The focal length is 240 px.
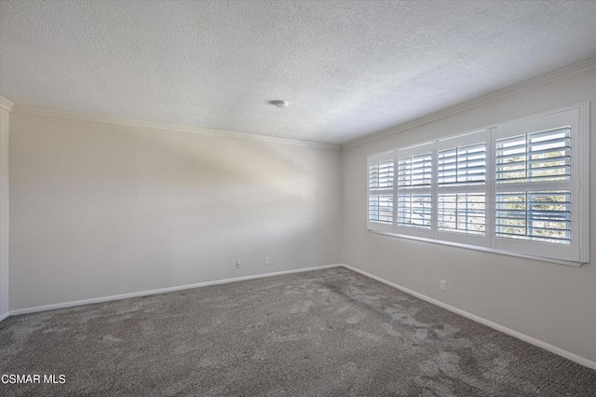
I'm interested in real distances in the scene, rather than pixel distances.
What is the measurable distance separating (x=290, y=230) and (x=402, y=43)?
3423 mm

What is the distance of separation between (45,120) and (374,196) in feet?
15.7

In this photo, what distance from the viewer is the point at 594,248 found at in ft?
6.46

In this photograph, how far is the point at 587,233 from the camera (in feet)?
6.55

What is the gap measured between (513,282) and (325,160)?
3.39m

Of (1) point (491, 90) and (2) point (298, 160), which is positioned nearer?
(1) point (491, 90)

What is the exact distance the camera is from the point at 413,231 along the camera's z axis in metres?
3.52

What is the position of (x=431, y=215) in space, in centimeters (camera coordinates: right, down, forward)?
(180, 23, 327)

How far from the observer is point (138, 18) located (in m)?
1.53

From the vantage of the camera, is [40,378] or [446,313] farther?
[446,313]

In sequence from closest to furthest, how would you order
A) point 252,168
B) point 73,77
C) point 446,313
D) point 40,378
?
point 40,378 → point 73,77 → point 446,313 → point 252,168

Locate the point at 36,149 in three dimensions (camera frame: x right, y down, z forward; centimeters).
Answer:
(-326, -61, 303)

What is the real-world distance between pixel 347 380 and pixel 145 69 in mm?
3054

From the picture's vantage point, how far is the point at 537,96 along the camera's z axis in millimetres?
2299

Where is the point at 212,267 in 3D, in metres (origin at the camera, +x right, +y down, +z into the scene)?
(-1.38, 1.13, 3.93)

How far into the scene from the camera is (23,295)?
2.96m

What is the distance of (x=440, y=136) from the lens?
3.16 meters

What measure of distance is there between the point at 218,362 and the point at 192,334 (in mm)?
609

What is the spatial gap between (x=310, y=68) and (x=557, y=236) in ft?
8.61

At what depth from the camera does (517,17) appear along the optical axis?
4.97ft

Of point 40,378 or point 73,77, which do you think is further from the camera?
point 73,77

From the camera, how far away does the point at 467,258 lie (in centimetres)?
283

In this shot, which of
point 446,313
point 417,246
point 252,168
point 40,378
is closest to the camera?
point 40,378
